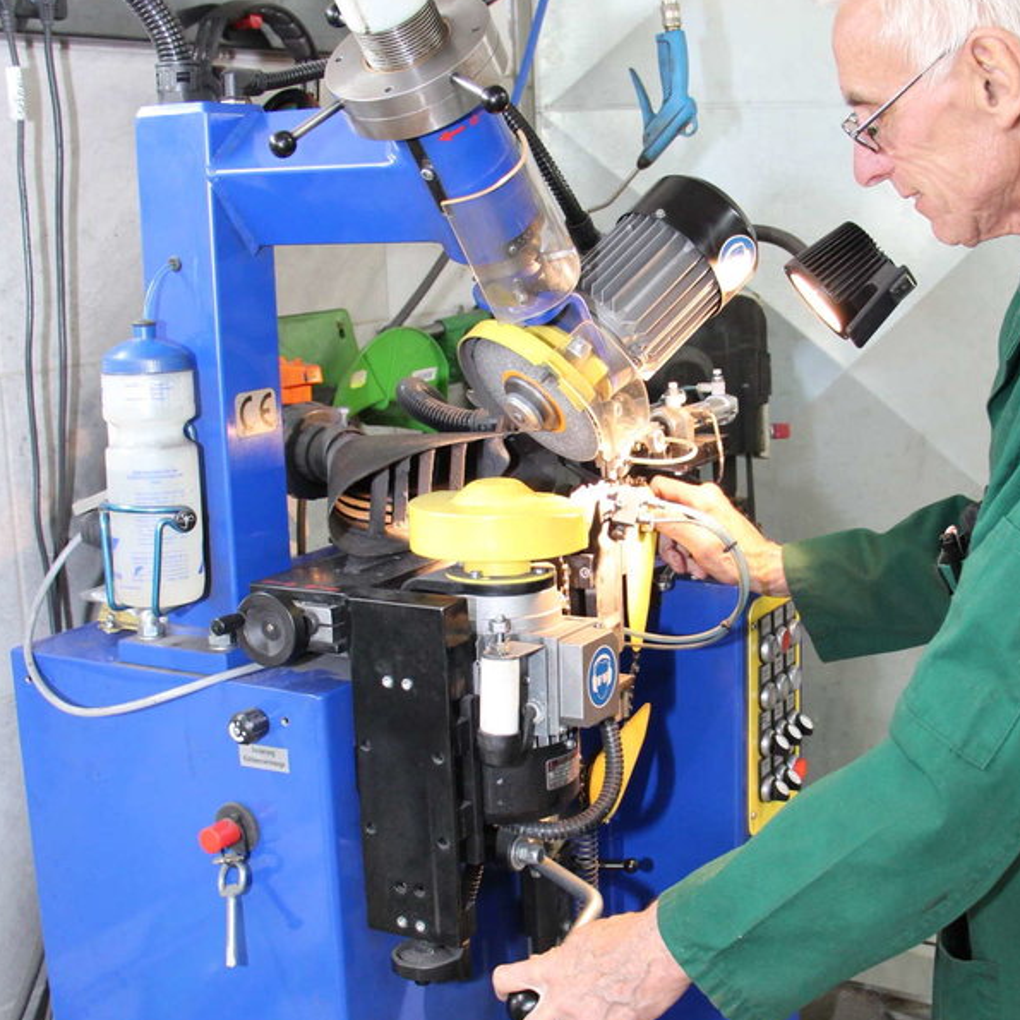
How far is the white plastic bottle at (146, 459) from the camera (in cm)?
133.9
